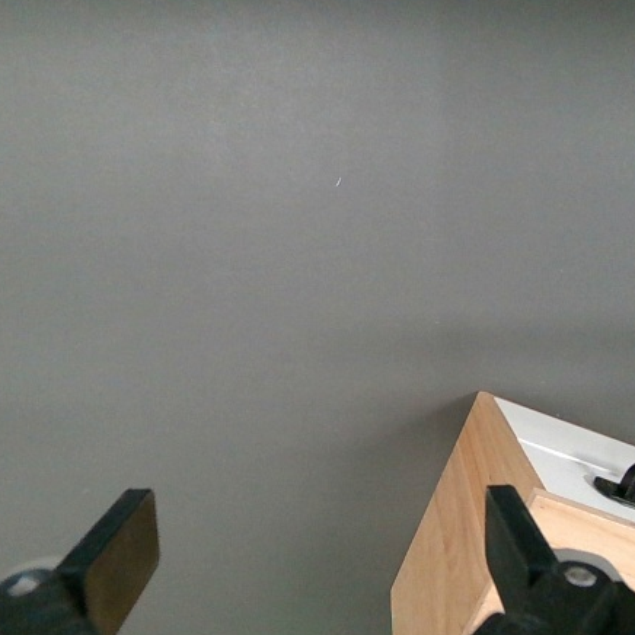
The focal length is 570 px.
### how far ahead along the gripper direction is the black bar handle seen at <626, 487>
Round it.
roughly 0.26 m

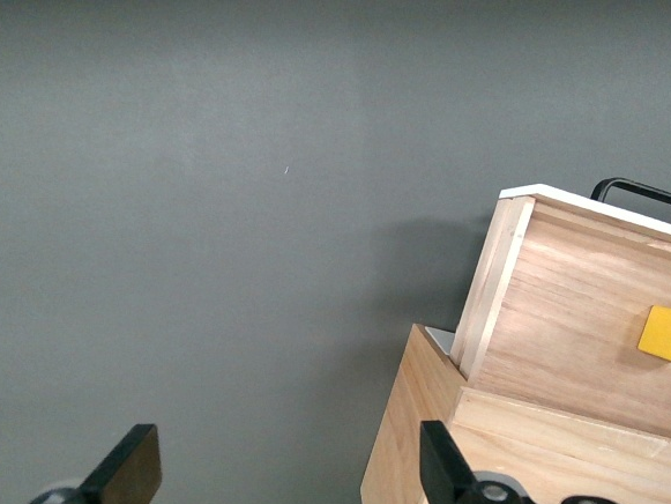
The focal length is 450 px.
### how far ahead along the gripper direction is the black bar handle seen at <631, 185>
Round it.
roughly 0.26 m

